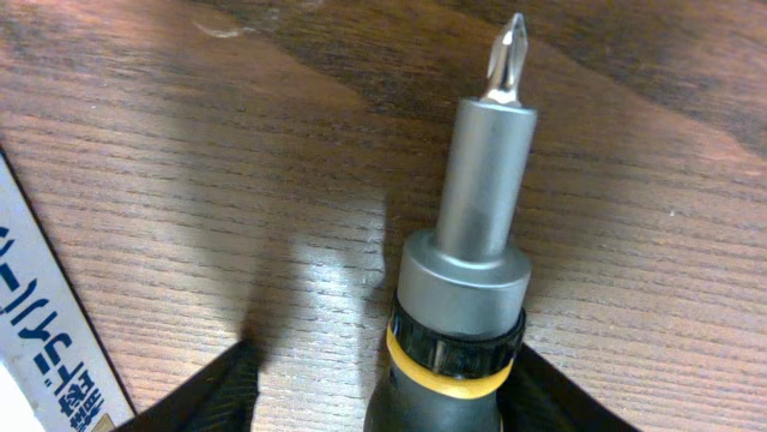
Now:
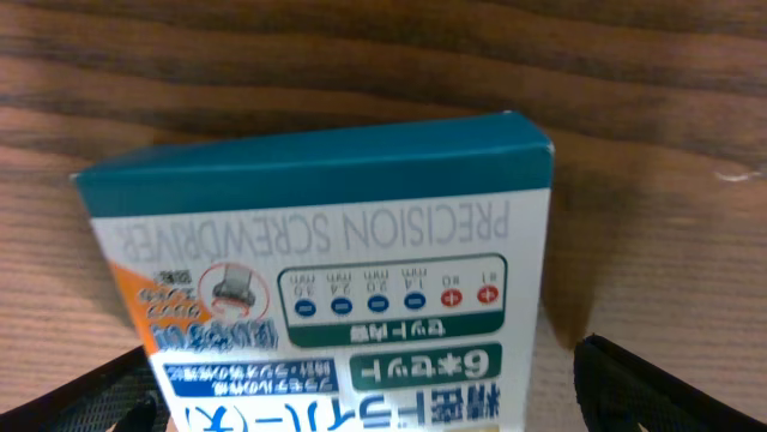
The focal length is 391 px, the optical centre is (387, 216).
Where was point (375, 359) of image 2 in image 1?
moved
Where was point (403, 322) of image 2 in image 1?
out of view
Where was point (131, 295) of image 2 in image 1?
out of view
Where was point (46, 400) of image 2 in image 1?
out of view
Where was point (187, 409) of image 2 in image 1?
out of view
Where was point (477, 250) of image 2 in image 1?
out of view
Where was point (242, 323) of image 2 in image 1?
out of view
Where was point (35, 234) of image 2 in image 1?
out of view
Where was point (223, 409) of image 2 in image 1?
out of view
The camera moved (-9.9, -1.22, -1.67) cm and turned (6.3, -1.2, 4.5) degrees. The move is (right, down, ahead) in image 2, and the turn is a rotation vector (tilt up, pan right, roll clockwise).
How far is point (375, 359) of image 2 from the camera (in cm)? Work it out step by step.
Same point in image 1: it moved, so can't triangulate
Depth by eye ≈ 7.2 cm
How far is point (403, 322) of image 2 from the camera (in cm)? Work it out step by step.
Same point in image 1: out of view, so can't triangulate
Depth by eye ≈ 6.9 cm
